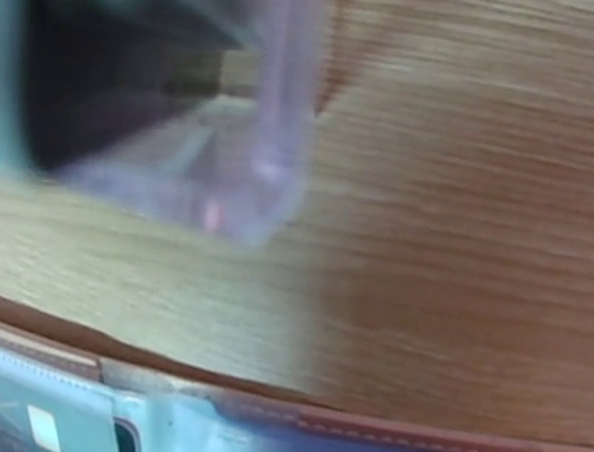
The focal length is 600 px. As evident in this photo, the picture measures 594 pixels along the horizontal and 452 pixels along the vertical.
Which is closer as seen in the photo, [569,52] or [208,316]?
[569,52]

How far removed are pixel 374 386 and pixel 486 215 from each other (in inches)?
1.39

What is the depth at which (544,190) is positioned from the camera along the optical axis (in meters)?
0.08

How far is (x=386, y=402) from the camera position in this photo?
0.10 metres

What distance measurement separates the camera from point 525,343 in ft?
0.29

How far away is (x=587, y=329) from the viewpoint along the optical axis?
0.274 feet

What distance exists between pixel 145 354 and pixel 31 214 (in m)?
0.04

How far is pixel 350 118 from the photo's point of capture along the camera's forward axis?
0.09 metres

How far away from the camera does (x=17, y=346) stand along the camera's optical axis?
0.13 metres

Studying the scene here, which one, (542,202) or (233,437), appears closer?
(542,202)

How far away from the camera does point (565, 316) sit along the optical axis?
0.08 meters

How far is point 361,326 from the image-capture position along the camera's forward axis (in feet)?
0.32

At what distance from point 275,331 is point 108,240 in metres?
0.04

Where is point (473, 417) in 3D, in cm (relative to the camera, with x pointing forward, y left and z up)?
(9.3, -2.9, -3.3)

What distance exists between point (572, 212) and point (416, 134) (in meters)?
0.03

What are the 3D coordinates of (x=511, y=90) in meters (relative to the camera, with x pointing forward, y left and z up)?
(0.081, -0.031, 0.020)

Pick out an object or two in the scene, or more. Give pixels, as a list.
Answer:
- clear slotted stand (245, 35)
